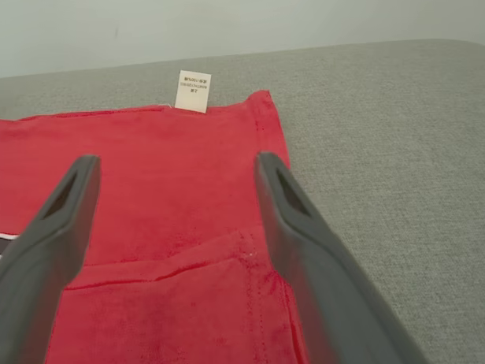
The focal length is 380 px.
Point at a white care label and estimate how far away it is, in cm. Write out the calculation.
Location: (194, 83)
Edge pixels: (190, 109), (196, 72)
Apparent span = sqrt((196 - 190)^2 + (109 - 72)^2) = 37 px
Physical span ≈ 3.1 cm
Depth = focal length * physical span / apparent span = 380 * 3.1 / 37 = 31.8 cm
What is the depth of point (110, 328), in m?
0.179
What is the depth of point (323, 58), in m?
0.422
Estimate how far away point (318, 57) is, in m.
0.422
